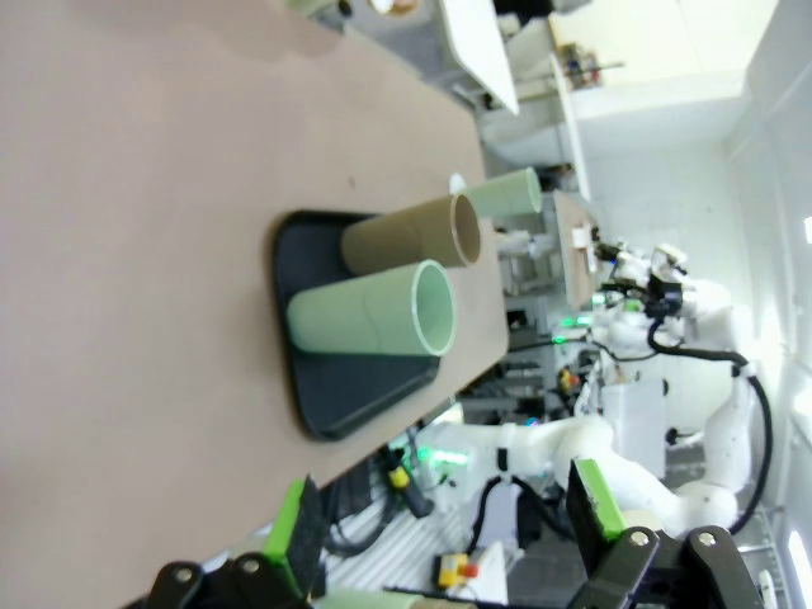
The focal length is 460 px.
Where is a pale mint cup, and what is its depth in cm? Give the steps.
Position in the image: (511, 193)
Edge pixels: (498, 177), (506, 214)
Span in the image = √((506 - 498)² + (214 - 177)²) = 38 px
Physical span ≈ 7.3 cm
Distance from the camera = focal length · physical span / span in the image = 460 · 7.3 / 38 = 88.4 cm
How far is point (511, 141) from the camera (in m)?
3.608
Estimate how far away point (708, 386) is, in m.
4.116
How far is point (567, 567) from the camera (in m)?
3.666
